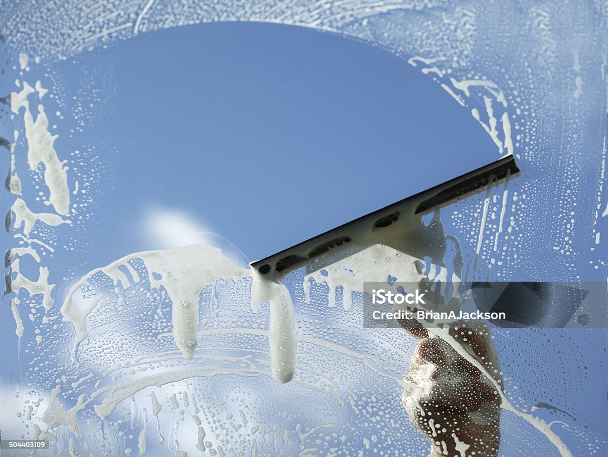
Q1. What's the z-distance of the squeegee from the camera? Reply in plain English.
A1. The z-distance from the camera to the squeegee is 0.854 m.

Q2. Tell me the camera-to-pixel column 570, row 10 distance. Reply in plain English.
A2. Looking through the camera, pixel column 570, row 10 is about 0.863 m away.

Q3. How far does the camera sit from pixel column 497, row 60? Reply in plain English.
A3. In this image, the depth of pixel column 497, row 60 is roughly 0.860 m.

